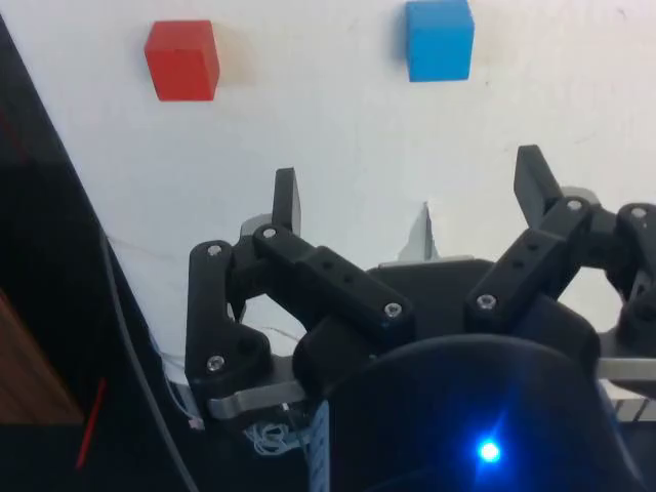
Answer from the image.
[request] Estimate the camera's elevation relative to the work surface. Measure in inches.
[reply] 20.4 inches
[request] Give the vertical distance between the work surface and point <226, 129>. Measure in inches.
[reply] 0.0 inches
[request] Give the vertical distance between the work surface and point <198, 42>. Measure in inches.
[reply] 1.4 inches
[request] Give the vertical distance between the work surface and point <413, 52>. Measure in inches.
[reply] 2.0 inches
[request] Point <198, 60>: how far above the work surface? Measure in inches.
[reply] 1.9 inches
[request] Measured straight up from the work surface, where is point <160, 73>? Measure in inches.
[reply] 1.9 inches
